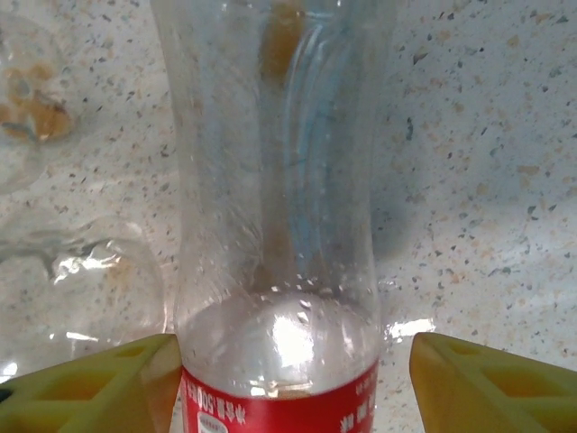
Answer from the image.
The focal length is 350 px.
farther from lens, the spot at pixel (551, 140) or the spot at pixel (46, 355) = spot at pixel (46, 355)
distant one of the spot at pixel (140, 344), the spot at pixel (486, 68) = spot at pixel (486, 68)
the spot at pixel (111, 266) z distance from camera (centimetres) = 14.7
